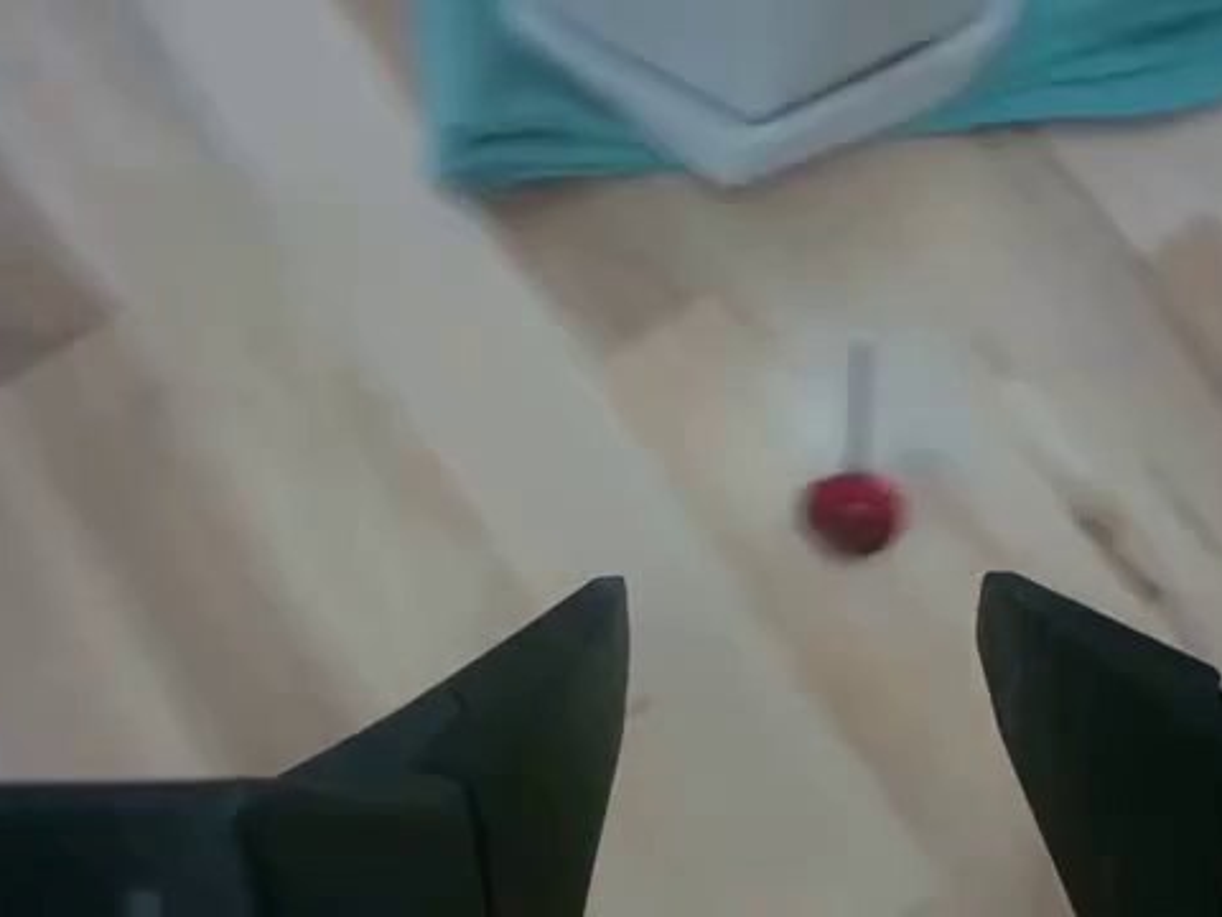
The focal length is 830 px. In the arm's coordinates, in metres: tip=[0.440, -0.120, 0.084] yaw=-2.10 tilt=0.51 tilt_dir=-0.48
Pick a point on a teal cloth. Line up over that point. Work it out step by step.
Teal cloth: pixel (1134, 54)
Spot straight below the gripper: (782, 600)
Error right in the picture ≈ 0.089 m
Error up in the picture ≈ 0.137 m
Picture right, in the arm's axes = (cos(yaw), sin(yaw)) = (cos(-2.10), sin(-2.10)) = (-0.505, -0.863)
Picture up, in the arm's axes = (-sin(yaw), cos(yaw)) = (0.863, -0.505)
Move = error right × picture right + error up × picture up = 0.089 × (-0.505, -0.863) + 0.137 × (0.863, -0.505) = (0.073, -0.146) m
Goal = tip + move = (0.440, -0.120) + (0.073, -0.146) = (0.513, -0.266) m
Length of the move = √(0.073² + (-0.146)²) = 0.163 m
Lined up to begin with (within 0.02 m)? 0.163 ≥ 0.02, so no
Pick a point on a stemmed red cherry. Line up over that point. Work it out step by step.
Stemmed red cherry: pixel (854, 513)
Spot straight below the gripper: (782, 600)
Error right in the picture ≈ 0.015 m
Error up in the picture ≈ 0.019 m
Picture right, in the arm's axes = (cos(yaw), sin(yaw)) = (cos(-2.10), sin(-2.10)) = (-0.505, -0.863)
Picture up, in the arm's axes = (-sin(yaw), cos(yaw)) = (0.863, -0.505)
Move = error right × picture right + error up × picture up = 0.015 × (-0.505, -0.863) + 0.019 × (0.863, -0.505) = (0.009, -0.023) m
Goal = tip + move = (0.440, -0.120) + (0.009, -0.023) = (0.449, -0.143) m
Length of the move = √(0.009² + (-0.023)²) = 0.025 m
Lined up to begin with (within 0.02 m)? 0.025 ≥ 0.02, so no
